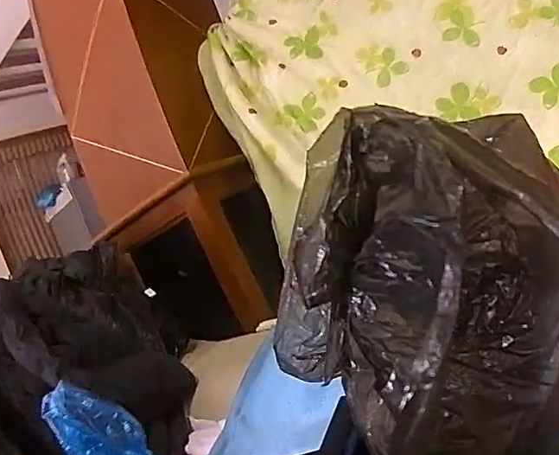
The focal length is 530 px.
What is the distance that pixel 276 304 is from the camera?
1242mm

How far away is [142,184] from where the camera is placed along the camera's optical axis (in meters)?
1.28

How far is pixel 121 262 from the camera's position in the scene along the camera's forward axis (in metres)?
1.32

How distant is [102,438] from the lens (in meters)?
0.21

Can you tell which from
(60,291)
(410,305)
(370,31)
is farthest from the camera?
(60,291)

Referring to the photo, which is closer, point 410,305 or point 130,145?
point 410,305

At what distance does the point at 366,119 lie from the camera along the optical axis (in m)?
0.09

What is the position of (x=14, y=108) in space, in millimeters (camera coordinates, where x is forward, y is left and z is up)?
(4471, 2563, 1109)

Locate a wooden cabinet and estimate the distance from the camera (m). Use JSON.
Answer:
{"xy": [111, 24], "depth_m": 1.217}

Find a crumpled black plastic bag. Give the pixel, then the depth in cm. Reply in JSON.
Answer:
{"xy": [439, 317], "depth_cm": 8.0}

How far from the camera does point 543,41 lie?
847 mm

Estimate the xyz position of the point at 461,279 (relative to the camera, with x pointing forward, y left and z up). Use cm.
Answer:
(8.0, -2.9, -0.8)

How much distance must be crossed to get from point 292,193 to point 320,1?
0.44 meters

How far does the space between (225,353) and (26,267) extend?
1.964 feet

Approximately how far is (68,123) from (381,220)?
148.8cm

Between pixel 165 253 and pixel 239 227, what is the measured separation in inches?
8.35

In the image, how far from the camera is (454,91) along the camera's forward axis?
3.194 ft

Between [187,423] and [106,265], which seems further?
[106,265]

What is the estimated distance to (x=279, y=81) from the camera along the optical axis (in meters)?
1.20
